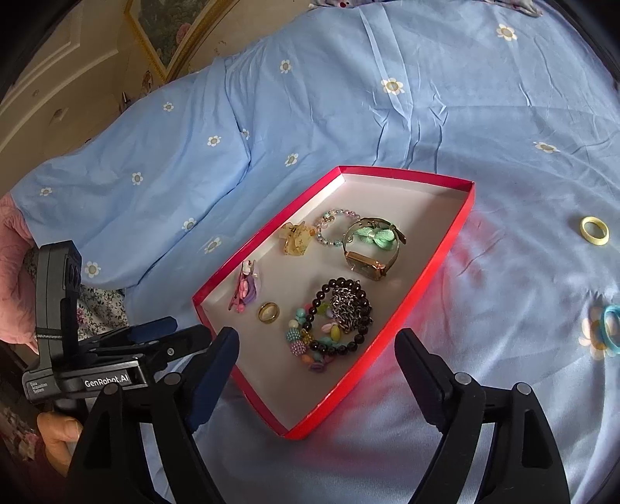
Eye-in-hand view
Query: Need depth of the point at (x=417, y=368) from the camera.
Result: Approximately 8.1 centimeters.
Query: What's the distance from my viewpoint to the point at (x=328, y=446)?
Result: Roughly 11.9 centimeters.
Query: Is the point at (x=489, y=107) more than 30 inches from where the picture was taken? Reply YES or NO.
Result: NO
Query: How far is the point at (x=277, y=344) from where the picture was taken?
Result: Roughly 20.3 centimeters.
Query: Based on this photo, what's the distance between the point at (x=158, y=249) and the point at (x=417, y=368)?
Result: Straight line: 70.1 centimeters.
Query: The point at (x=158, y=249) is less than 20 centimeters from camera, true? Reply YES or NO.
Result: NO
